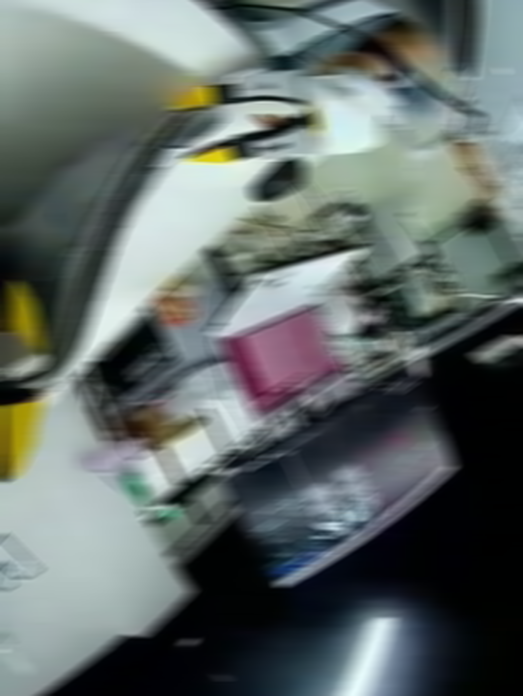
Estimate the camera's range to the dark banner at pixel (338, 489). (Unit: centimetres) roughly 74.7 centimetres
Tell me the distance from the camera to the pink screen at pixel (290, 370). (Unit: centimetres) roughly 84.9 centimetres
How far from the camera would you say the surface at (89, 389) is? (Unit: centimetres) roughly 270.6 centimetres
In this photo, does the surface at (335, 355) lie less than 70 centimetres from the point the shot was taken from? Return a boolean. false
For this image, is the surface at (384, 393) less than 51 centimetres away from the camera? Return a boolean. false
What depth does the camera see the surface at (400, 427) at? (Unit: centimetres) roughly 81.5 centimetres
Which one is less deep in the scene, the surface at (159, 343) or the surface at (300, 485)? the surface at (300, 485)
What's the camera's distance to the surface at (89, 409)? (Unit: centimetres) roughly 263.0 centimetres
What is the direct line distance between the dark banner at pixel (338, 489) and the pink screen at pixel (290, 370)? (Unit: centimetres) roughly 31.9 centimetres
